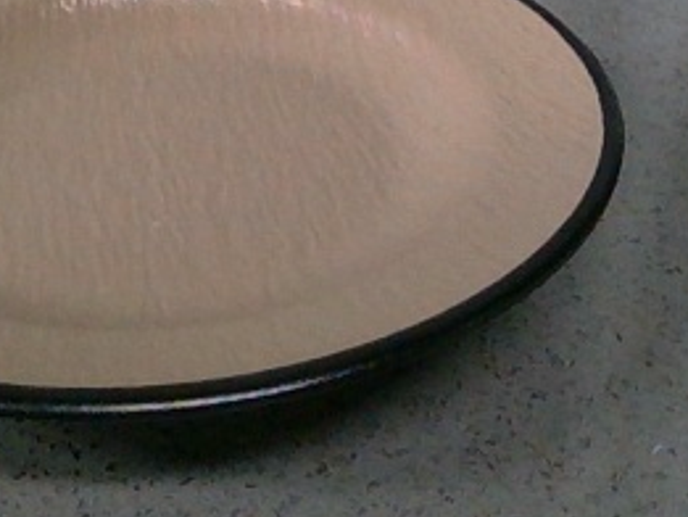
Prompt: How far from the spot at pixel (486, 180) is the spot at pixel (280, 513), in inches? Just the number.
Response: 3.4

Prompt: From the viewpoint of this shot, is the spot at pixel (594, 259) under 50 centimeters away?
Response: Yes.

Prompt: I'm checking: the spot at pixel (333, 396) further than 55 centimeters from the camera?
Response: No.

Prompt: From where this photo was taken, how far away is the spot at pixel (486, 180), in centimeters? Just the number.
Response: 24.1

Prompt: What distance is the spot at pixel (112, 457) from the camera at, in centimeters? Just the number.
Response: 22.1

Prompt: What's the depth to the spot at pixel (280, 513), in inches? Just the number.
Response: 8.4

